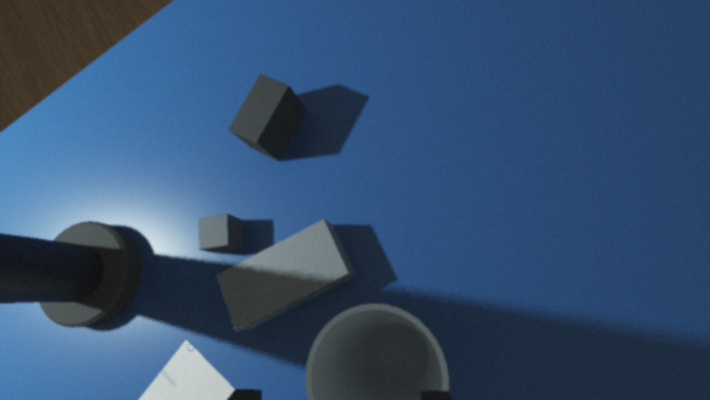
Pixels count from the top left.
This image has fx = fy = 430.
1. how far away is the cup at pixel [373, 366] from the camera in this shot
~0.31 meters
2. how far away is the cube at pixel [221, 233] from the camera in this shot
~0.34 meters
3. how far away is the block at pixel [285, 276] from the camera in this shot
~0.32 meters
4. how far away is point [362, 315] from the camera in this shot
~0.24 meters
5. how far away is point [328, 257] from the camera in this shot
~0.32 meters
6. how far away is point [196, 0] from the camera in this shot
~0.44 meters
7. I'd like to know the distance between the cube at pixel [221, 233] and the cup at pixel [373, 366].
~0.16 meters
8. How much distance lies between point [328, 257] and the block at pixel [285, 276], point to point?
~0.04 meters
